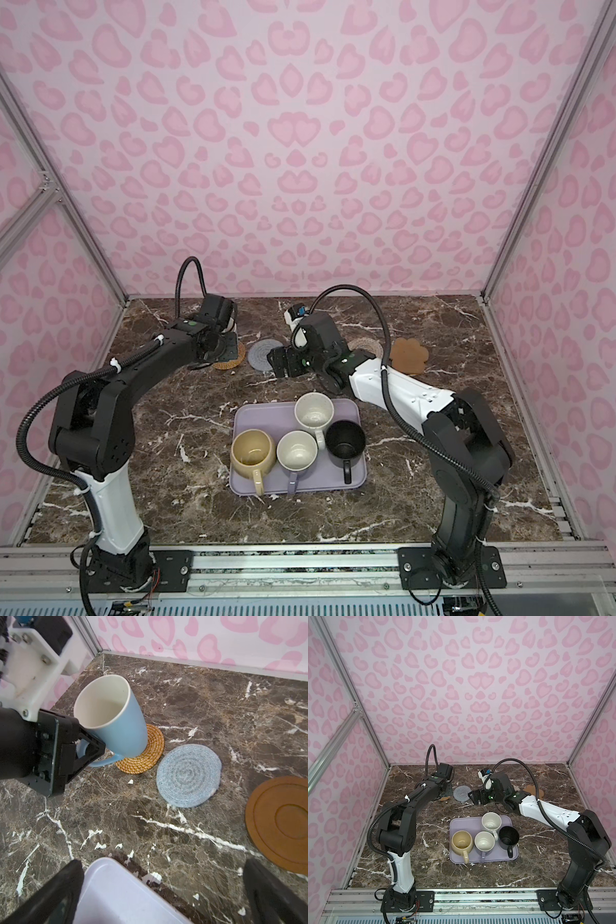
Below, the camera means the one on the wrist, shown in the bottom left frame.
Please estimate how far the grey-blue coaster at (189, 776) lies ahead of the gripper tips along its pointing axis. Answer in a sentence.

The approach-axis offset between the TCP and the grey-blue coaster at (189, 776) is 0.184 metres.

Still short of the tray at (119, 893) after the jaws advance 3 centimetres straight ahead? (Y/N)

Y

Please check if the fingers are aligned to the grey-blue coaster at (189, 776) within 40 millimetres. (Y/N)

N

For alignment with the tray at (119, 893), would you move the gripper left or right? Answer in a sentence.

To reach the tray at (119, 893), the hand has to go left.

